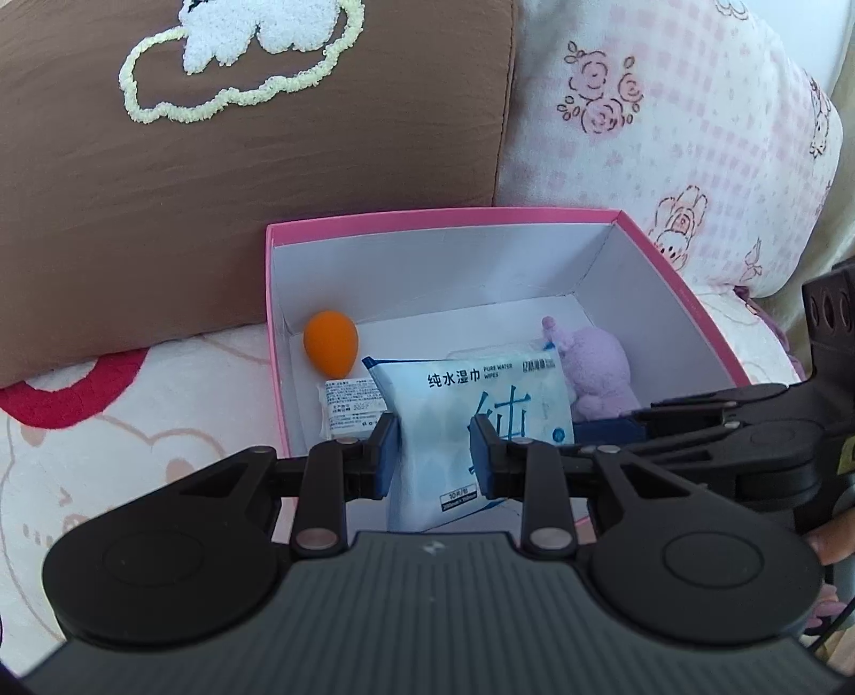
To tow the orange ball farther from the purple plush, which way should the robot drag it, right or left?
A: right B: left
B
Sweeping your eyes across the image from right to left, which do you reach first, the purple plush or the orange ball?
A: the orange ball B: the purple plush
B
